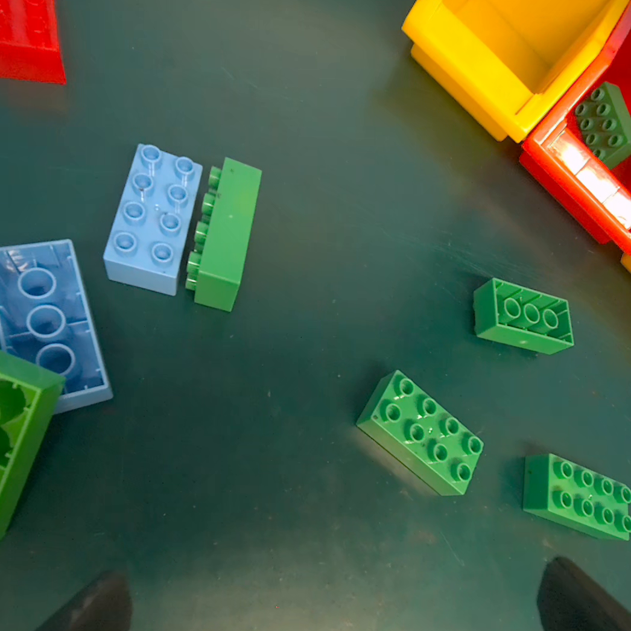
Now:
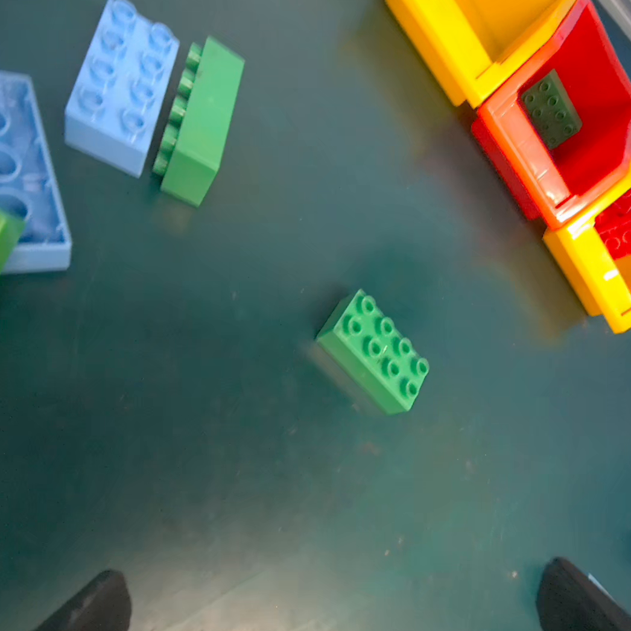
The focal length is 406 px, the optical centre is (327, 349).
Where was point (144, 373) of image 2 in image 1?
[184, 486]
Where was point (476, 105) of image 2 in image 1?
[521, 140]
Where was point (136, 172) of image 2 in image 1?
[171, 292]
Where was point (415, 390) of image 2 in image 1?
[468, 472]
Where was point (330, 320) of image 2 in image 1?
[368, 405]
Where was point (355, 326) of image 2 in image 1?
[394, 412]
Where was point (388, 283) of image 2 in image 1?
[434, 349]
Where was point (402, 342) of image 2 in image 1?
[449, 421]
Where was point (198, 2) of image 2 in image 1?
[223, 115]
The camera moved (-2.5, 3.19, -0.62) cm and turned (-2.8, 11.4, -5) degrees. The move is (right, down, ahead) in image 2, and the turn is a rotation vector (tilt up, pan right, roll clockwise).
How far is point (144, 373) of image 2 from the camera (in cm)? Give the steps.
Same point in image 1: (184, 486)
Lens distortion: small, but non-square pixels can throw off triangulation
Estimated depth ≈ 17.5 cm
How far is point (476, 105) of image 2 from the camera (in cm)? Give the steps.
Same point in image 1: (521, 140)
Lens distortion: small, but non-square pixels can throw off triangulation
Estimated depth ≈ 32.1 cm
